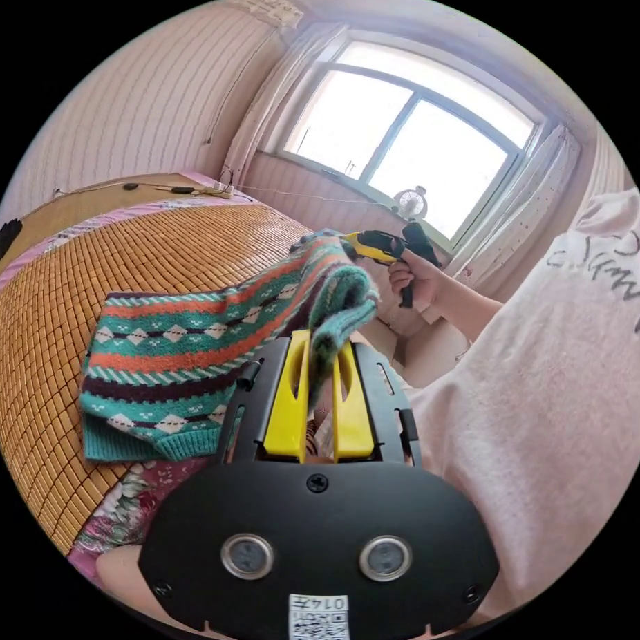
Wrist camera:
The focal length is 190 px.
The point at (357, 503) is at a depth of 3.7 cm.
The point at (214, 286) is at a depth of 49.9 cm.
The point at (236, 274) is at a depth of 58.8 cm.
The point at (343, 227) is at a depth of 172.3 cm.
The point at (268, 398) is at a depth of 7.5 cm.
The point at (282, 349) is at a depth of 10.1 cm.
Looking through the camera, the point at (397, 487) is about 4.0 cm away.
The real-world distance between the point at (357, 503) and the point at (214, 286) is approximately 57.2 cm.
